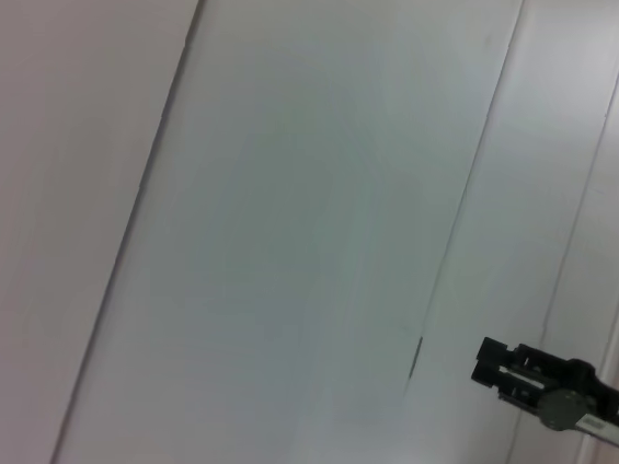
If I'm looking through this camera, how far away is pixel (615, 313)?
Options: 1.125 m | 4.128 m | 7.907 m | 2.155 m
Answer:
1.125 m
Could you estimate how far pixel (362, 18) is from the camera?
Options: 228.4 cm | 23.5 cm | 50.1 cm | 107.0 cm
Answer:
50.1 cm
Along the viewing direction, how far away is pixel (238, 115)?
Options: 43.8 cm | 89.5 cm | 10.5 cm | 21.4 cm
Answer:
43.8 cm
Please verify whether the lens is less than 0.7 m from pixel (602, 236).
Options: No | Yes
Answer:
No
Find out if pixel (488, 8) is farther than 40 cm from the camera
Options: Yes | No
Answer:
Yes
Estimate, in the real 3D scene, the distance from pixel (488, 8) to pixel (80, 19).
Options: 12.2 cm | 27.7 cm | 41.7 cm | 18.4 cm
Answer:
41.7 cm
